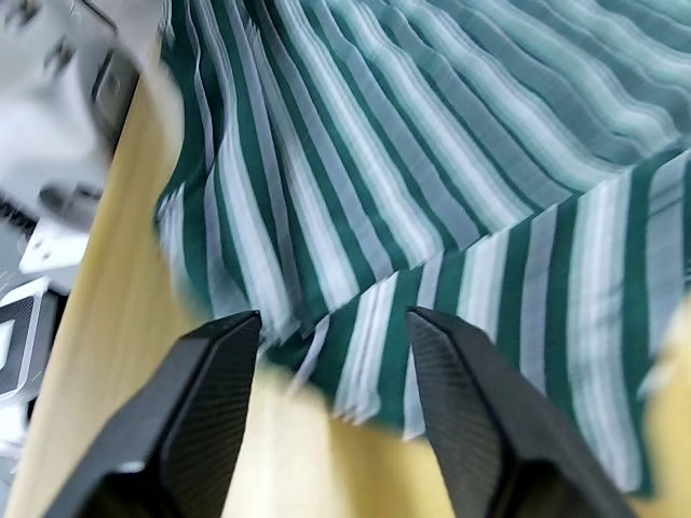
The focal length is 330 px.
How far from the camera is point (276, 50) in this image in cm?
25.8

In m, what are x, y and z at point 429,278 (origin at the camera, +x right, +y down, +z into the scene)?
(0.038, -0.001, 0.148)

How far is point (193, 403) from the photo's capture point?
60 millimetres

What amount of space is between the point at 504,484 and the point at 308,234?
0.145 m

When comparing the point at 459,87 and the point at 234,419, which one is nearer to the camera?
the point at 234,419

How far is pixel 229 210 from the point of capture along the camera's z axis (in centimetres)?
19.1

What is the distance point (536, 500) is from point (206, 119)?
0.857 feet

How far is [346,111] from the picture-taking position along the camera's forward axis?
21.6 centimetres

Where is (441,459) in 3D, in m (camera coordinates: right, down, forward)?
(0.022, 0.041, 0.075)

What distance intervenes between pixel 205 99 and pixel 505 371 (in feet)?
0.850

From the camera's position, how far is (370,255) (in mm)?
163

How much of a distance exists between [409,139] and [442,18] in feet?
0.369

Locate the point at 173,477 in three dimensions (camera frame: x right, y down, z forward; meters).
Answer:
(-0.028, 0.033, 0.054)

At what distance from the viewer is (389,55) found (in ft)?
0.751

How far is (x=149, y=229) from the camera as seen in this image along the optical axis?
198 millimetres

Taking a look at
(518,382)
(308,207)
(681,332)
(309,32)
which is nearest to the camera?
(518,382)

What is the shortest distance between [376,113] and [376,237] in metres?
0.095

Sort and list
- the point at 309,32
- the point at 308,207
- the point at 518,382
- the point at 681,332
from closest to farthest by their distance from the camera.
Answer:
the point at 518,382 < the point at 681,332 < the point at 308,207 < the point at 309,32

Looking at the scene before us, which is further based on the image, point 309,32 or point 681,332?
point 309,32

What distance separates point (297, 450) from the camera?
0.130m

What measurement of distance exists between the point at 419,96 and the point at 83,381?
0.817 feet

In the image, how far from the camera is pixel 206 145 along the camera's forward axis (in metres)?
0.220

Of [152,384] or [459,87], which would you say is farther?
[459,87]
